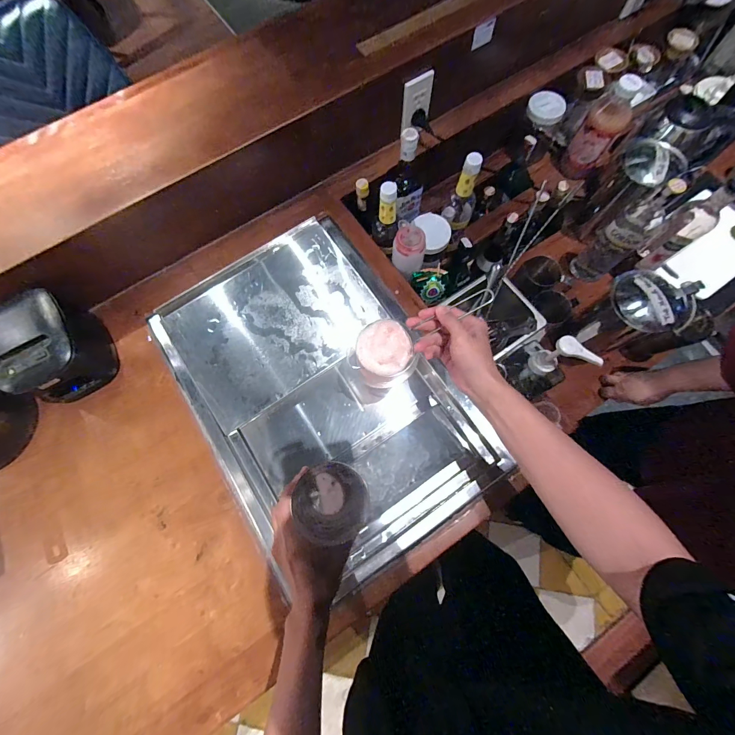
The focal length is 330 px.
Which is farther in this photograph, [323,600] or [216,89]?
[216,89]

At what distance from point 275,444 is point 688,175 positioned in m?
0.939

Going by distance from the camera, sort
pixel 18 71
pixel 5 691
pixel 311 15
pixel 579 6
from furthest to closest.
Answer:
pixel 311 15
pixel 18 71
pixel 579 6
pixel 5 691

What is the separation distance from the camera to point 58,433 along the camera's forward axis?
609 mm

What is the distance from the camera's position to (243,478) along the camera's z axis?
58.7 centimetres

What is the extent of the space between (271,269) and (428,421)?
45.7 centimetres

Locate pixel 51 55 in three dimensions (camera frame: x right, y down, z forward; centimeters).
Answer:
(-82.5, -81.4, 87.1)

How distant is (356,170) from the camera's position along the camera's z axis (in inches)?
30.27

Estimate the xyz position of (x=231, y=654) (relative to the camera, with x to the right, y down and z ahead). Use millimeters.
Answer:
(-208, 438, 509)

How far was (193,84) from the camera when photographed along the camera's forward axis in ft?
2.097

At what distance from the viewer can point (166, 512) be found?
573 millimetres

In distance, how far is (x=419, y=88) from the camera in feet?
2.222

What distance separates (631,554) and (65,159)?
1.000 m

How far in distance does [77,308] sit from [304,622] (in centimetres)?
64.3

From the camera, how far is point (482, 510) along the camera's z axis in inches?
21.98

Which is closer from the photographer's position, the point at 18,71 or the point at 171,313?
the point at 171,313

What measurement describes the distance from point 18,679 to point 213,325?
62.9 cm

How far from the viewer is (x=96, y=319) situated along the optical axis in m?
0.633

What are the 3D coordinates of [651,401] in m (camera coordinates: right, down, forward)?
(0.554, 0.066, 0.651)

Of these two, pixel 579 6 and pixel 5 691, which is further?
pixel 579 6

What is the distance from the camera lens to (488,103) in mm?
822

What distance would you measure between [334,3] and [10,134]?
3.405ft

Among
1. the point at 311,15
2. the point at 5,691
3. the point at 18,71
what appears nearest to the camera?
the point at 5,691
